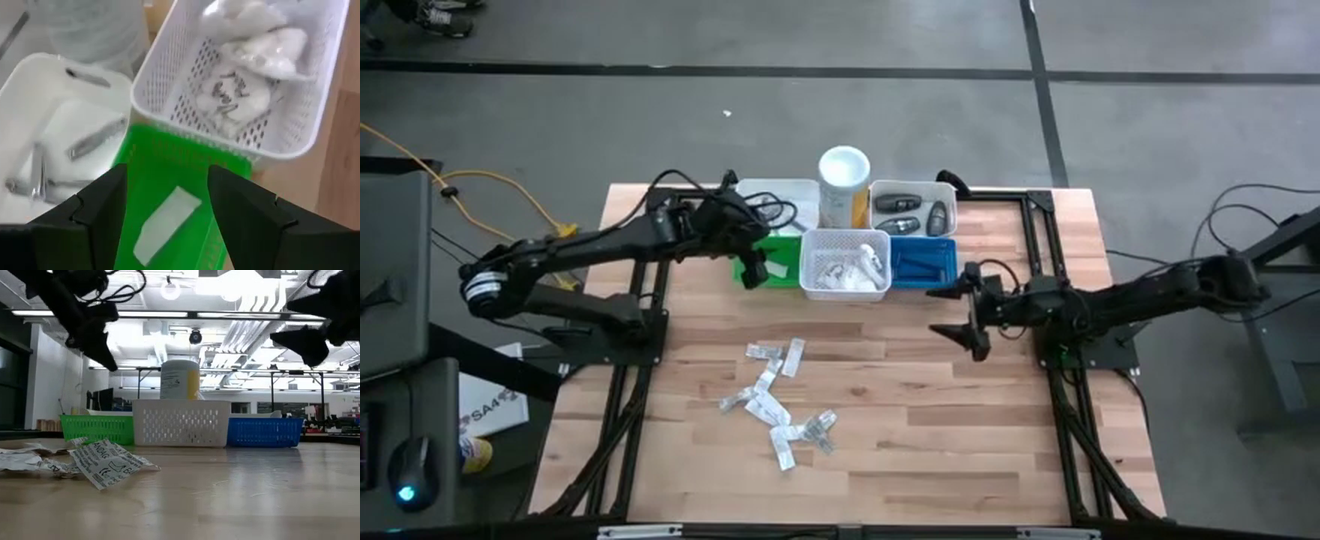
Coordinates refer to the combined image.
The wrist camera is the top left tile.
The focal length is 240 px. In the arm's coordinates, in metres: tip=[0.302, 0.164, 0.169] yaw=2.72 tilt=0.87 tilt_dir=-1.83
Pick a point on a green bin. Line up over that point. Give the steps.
Green bin: pixel (162, 162)
Going straight down, the gripper lands at: (186, 230)
Offset right in the image ≈ -0.020 m
Offset up in the image ≈ 0.071 m
Image right, in the arm's axes = (cos(yaw), sin(yaw)) = (cos(2.72), sin(2.72)) = (-0.912, 0.409)
Image up, in the arm's axes = (-sin(yaw), cos(yaw)) = (-0.409, -0.912)
Move = offset right × image right + offset up × image up = -0.020 × (-0.912, 0.409) + 0.071 × (-0.409, -0.912) = (-0.011, -0.073) m
New position = tip + move = (0.302, 0.164) + (-0.011, -0.073) = (0.291, 0.091) m
Length of the move = √((-0.011)² + (-0.073)²) = 0.074 m
Already lined up (within 0.02 m)? 0.074 ≥ 0.02, so no
